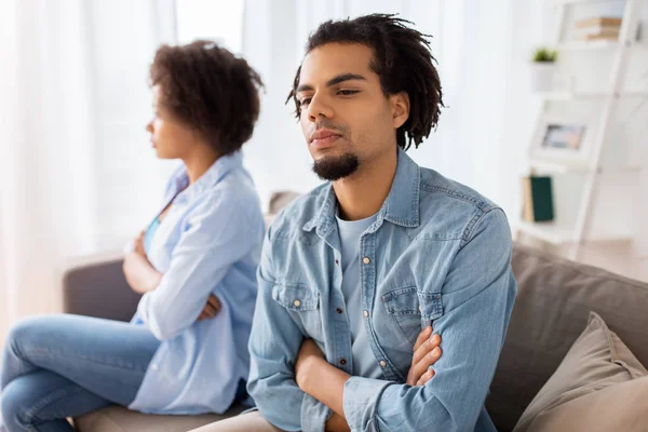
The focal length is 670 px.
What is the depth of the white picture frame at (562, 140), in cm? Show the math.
Edges: (532, 141), (592, 141)
Actual size: about 28.6 cm
Apparent size = 592 - 532 = 60 px
Depth = focal length * actual size / apparent size = 670 * 28.6 / 60 = 319.4 cm
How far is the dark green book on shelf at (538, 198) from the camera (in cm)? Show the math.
Edges: (538, 175), (538, 223)
Actual size: about 23.4 cm
Apparent size = 223 - 175 = 48 px
Depth = focal length * actual size / apparent size = 670 * 23.4 / 48 = 326.6 cm
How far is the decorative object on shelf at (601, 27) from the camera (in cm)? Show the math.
Edges: (575, 29), (620, 27)
Actual size: about 19.4 cm
Apparent size = sqrt((620 - 575)^2 + (29 - 27)^2) = 45 px
Depth = focal length * actual size / apparent size = 670 * 19.4 / 45 = 288.8 cm
